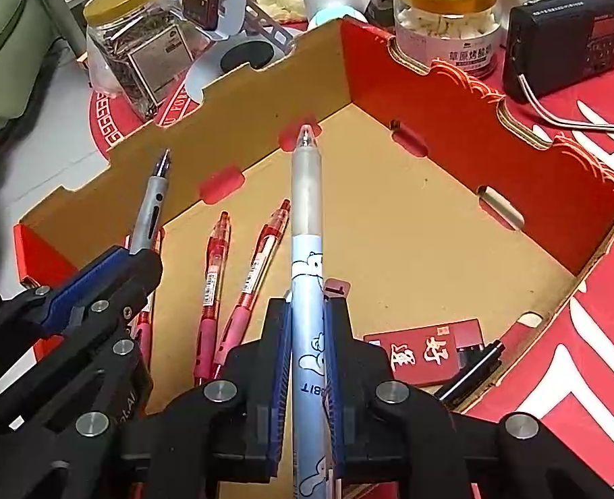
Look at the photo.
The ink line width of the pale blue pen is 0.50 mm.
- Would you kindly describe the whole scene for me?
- A black gripper is holding a pen upright over an open cardboard box that contains several more pens and a small red item with Chinese characters. The box rests on a red and white patterned surface, with jars and a black electronic device behind it. Another black gripper comes in from the left, holding a grey pen.
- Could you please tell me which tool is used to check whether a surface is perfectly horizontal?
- A spirit level
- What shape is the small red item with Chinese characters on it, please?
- Rectangular and flat
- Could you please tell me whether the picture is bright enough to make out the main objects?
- Yes, the scene is lit well enough to make out the main objects clearly.
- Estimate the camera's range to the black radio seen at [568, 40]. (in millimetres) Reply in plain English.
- Around 267 mm.
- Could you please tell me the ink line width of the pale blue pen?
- The ink line width of the pale blue pen is 0.50 mm.
